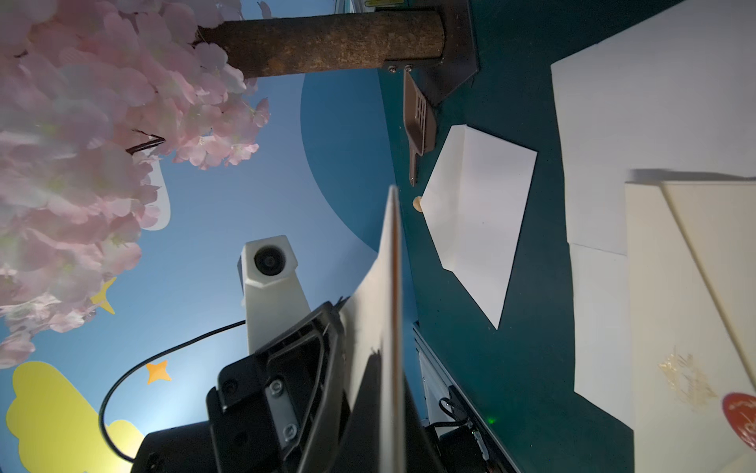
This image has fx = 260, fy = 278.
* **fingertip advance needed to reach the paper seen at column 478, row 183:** 238 millimetres
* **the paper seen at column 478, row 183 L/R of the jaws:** Right
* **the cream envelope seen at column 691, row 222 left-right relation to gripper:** Right
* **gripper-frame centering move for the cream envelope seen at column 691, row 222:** Right: 166 millimetres; up: 24 millimetres
